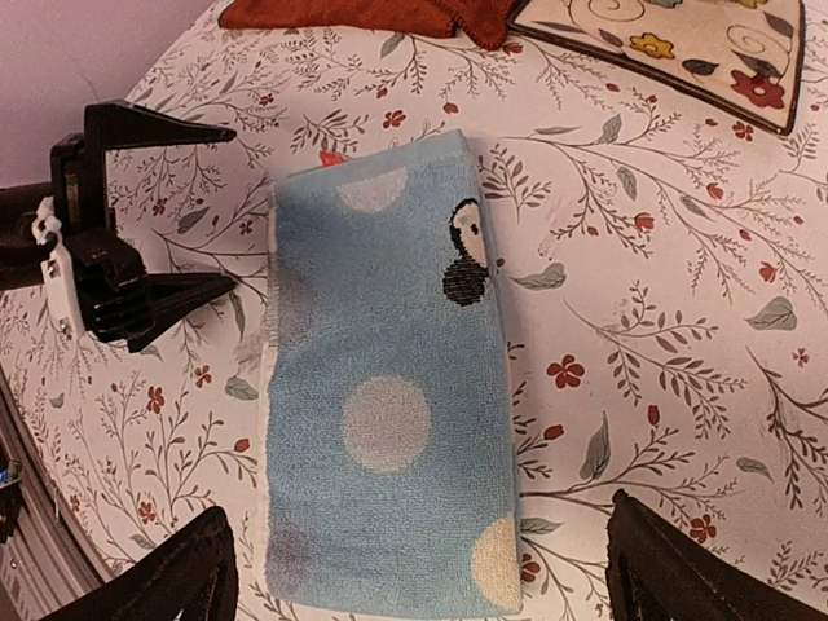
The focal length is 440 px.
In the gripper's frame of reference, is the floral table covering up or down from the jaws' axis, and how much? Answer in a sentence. Move 2.1cm up.
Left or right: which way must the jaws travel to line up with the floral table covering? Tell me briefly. The floral table covering? right.
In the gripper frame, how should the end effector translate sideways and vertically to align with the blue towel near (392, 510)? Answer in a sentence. You'd move 1.2cm left and 7.3cm down.
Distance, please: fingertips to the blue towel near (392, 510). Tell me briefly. 9.9cm in a straight line.
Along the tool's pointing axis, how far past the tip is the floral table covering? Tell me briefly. Approximately 13.1cm.
